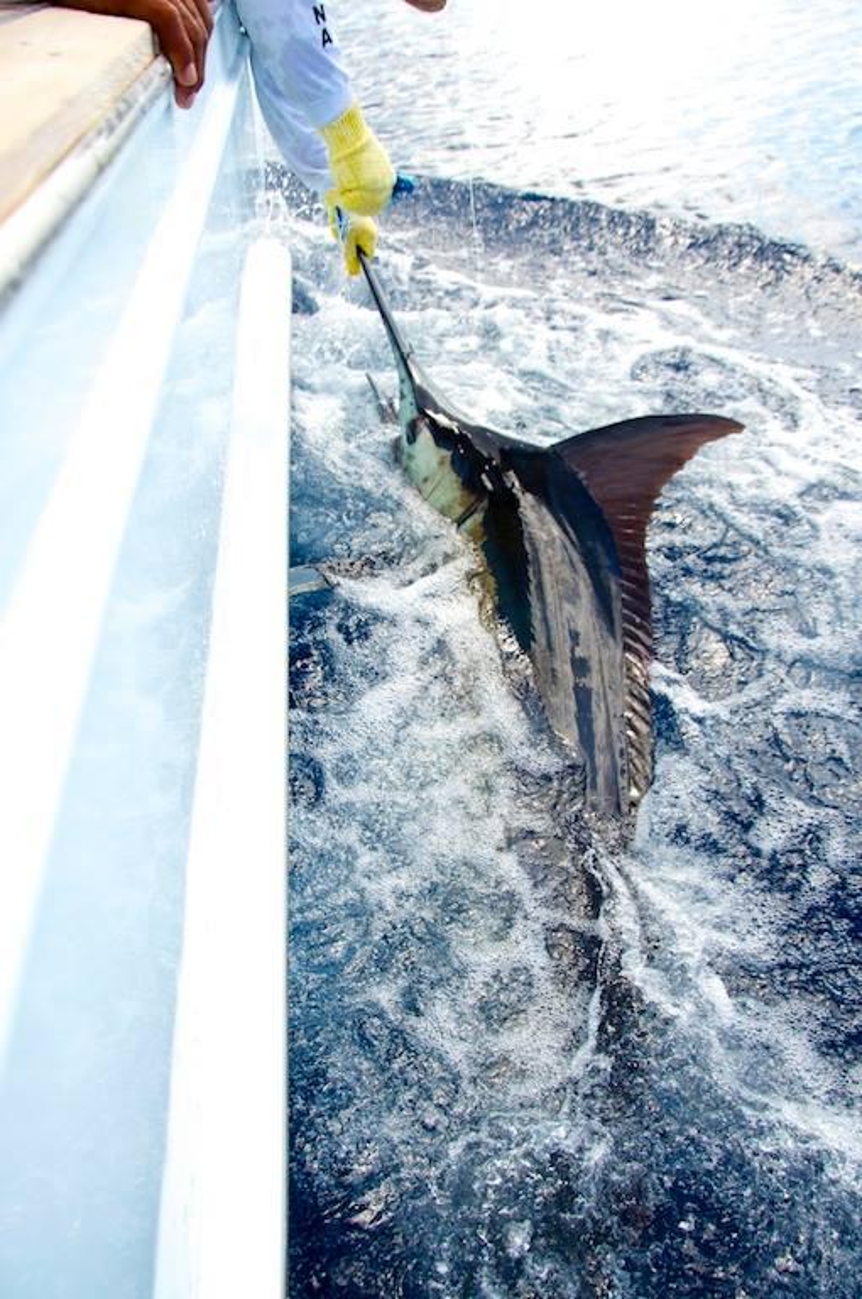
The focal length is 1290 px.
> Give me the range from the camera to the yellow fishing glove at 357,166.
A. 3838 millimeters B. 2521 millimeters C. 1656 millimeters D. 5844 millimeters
B.
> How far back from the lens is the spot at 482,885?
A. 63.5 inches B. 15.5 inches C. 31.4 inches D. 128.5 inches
A.
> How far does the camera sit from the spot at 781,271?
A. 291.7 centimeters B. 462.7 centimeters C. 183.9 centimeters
A.
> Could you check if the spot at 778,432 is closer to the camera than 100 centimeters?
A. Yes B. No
B.
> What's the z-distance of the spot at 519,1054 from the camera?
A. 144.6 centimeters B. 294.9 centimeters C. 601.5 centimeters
A.
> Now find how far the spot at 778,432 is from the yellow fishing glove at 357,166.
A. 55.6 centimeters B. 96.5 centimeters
B.
